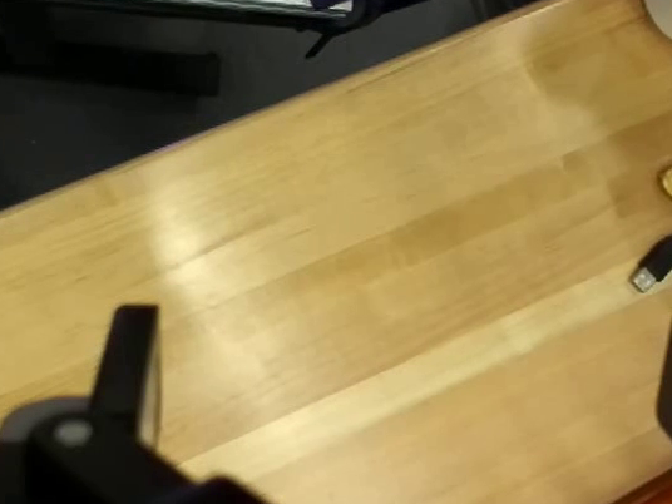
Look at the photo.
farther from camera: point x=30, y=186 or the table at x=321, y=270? point x=30, y=186
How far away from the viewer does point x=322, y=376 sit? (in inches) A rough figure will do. 22 in
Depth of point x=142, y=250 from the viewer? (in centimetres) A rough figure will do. 54 cm
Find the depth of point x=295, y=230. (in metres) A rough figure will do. 0.56 m
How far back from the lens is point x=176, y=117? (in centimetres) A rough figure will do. 157 cm
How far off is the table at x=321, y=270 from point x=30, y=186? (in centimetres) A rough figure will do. 107 cm
